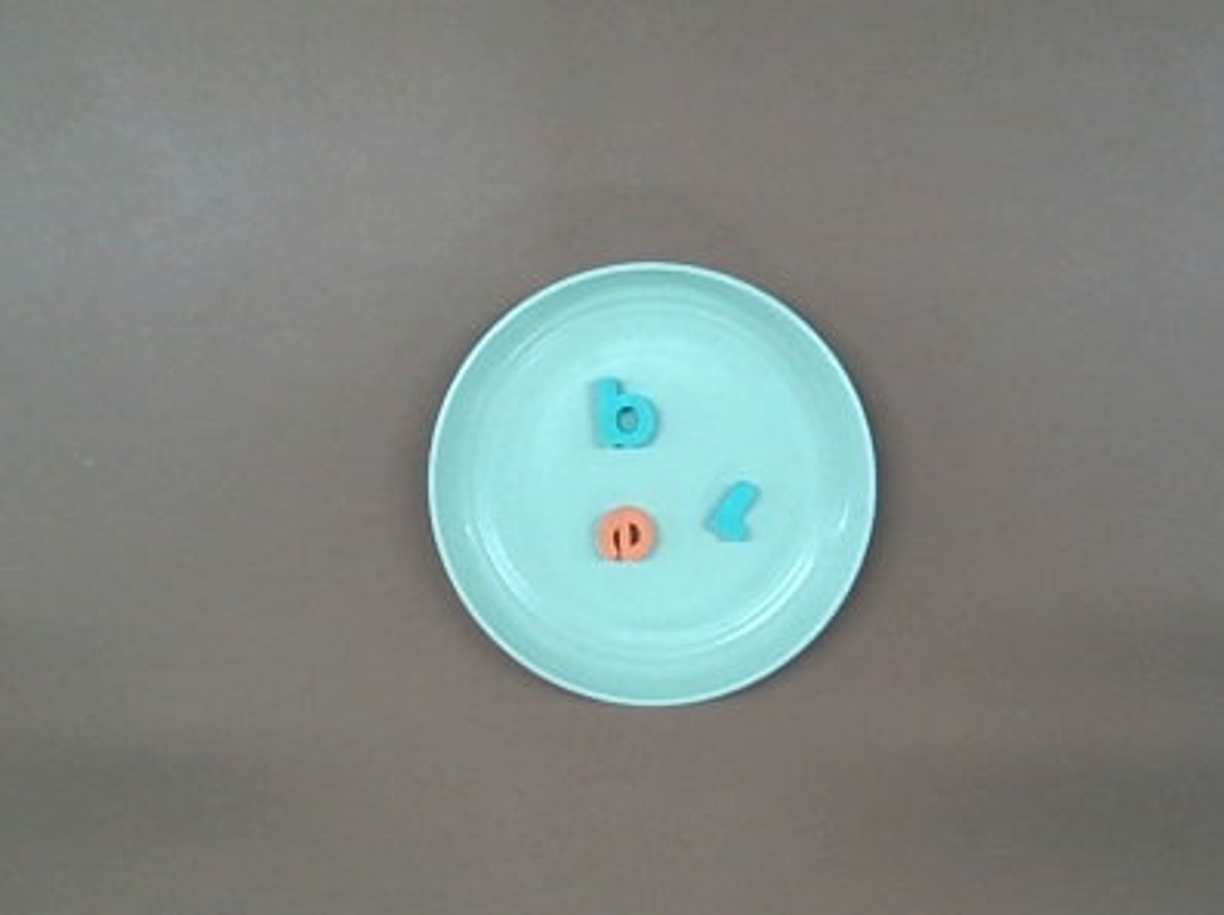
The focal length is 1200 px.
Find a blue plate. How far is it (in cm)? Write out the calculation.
Position in the image: (652, 386)
Endpoints: (430, 483), (874, 483)
Size in the image = 874 - 430 = 444 px
Actual size: about 19.8 cm
Distance = focal length * actual size / size in the image = 1200 * 19.8 / 444 = 53.5 cm
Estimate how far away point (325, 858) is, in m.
0.590
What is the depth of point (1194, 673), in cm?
54.9
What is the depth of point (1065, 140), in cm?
52.2
